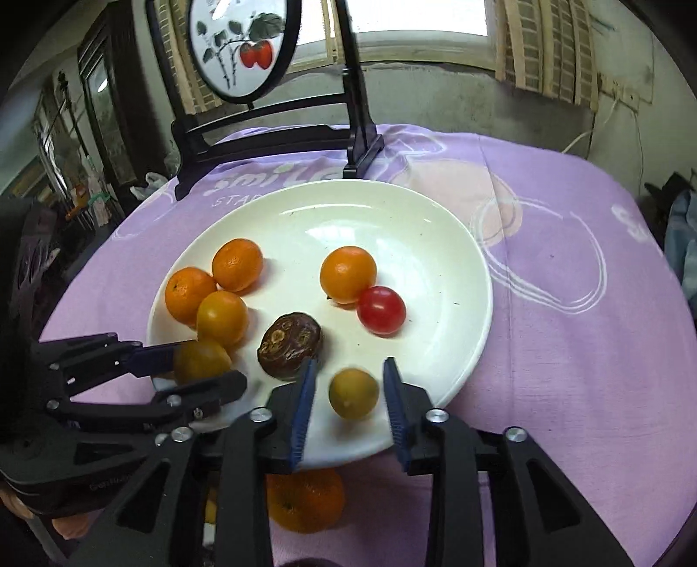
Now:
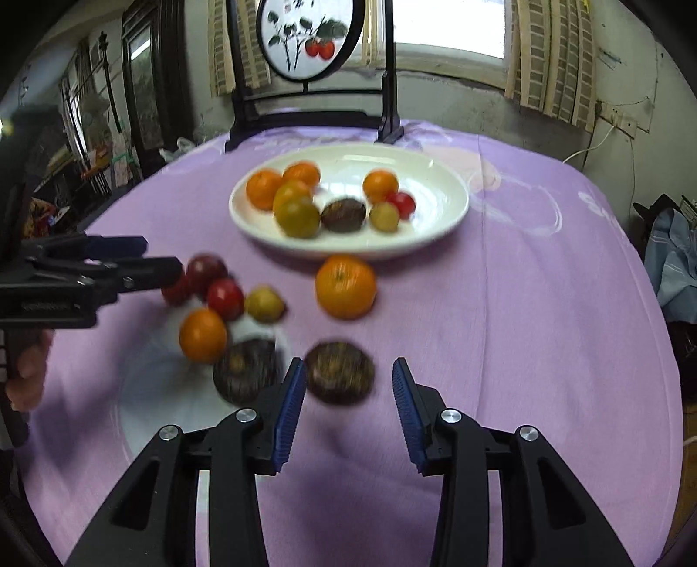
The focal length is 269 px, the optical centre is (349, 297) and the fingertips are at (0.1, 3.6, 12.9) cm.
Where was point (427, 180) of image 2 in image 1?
[422, 239]
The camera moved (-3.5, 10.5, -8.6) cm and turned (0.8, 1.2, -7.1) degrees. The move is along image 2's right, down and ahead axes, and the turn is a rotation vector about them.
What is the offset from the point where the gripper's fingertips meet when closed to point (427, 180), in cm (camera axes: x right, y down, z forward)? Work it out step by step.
Same point in image 1: (422, 239)
Lens distortion: too large to triangulate
Estimated depth ≈ 30.2 cm
Right of the camera ≈ 9.6 cm
Down from the camera ≈ -14.4 cm
From the fingertips = (right, down, depth) - fingertips = (9.6, -14.4, 30.2) - (0.1, 3.6, 12.9) = (9.5, -18.0, 17.3) cm
Would closing now pinch that exact spot? no
